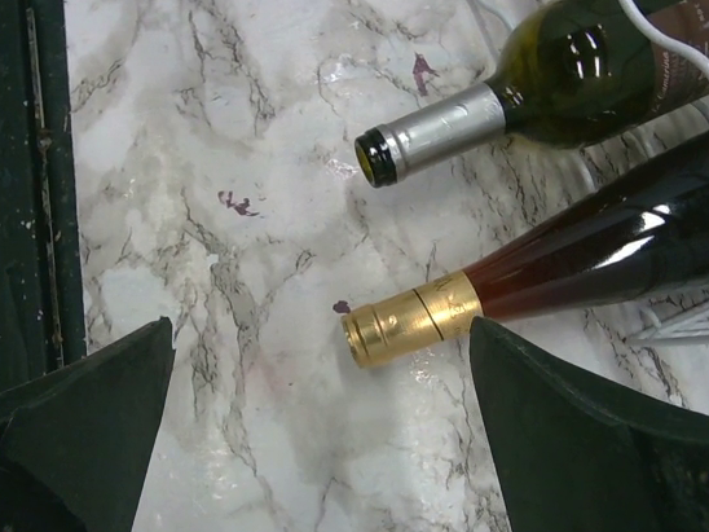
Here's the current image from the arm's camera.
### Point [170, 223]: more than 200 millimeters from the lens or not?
yes

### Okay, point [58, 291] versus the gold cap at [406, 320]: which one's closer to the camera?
gold cap at [406, 320]

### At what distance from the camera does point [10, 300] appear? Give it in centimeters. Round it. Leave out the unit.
27

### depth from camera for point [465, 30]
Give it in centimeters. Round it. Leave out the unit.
31

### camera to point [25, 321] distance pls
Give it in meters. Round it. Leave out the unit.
0.27

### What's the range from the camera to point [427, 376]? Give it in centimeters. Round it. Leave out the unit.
27

